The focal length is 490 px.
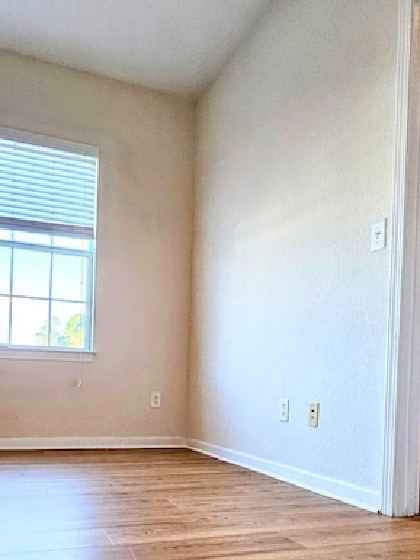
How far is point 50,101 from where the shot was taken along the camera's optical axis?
11.7 feet

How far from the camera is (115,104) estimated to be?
3.77 meters

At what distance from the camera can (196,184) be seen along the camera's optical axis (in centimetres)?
384

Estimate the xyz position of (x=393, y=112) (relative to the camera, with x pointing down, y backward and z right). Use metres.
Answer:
(-0.59, -2.13, 0.68)

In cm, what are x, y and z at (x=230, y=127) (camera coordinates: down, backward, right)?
(-92, -349, 11)

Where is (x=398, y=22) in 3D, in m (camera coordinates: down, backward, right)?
(-0.92, -2.19, 0.70)

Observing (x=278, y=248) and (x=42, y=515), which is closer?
(x=42, y=515)

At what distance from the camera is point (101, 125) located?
3.69m

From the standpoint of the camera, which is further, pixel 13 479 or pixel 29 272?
pixel 29 272

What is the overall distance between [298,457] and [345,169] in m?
1.32

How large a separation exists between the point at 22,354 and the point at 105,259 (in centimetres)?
87

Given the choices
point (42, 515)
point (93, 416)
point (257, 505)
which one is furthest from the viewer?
point (93, 416)

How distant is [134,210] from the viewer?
3.67 metres

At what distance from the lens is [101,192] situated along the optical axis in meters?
3.59

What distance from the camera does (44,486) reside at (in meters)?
1.98

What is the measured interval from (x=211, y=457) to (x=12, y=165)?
7.58 feet

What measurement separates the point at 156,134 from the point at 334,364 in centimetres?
236

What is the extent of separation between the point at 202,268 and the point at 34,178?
1.28m

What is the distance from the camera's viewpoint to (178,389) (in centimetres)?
357

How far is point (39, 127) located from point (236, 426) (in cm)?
234

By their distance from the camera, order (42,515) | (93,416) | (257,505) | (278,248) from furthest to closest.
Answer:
(93,416)
(278,248)
(257,505)
(42,515)

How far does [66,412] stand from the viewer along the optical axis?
3.19 meters

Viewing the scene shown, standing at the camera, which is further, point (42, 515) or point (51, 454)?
point (51, 454)
